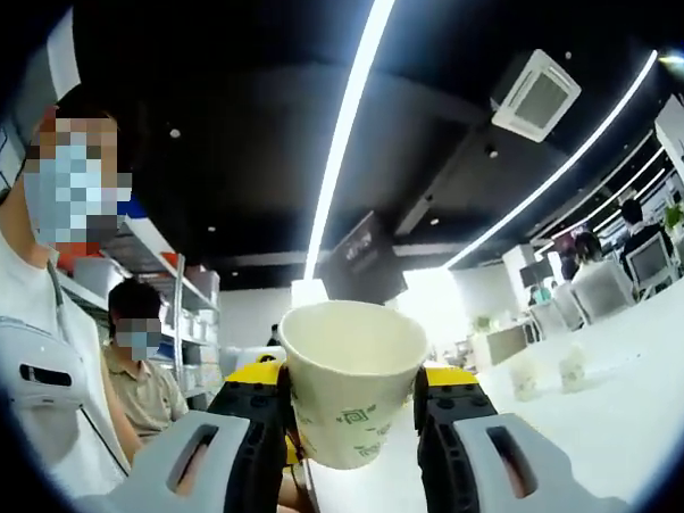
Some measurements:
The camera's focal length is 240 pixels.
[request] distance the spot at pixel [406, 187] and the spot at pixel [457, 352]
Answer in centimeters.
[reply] 320.1
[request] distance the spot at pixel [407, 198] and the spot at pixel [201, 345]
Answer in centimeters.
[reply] 376.7
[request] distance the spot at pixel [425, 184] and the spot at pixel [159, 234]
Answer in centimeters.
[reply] 409.1
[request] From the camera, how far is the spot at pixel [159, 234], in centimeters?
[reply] 279.7
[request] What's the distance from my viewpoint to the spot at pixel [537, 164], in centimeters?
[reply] 289.9
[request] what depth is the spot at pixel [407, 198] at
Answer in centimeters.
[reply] 370.0
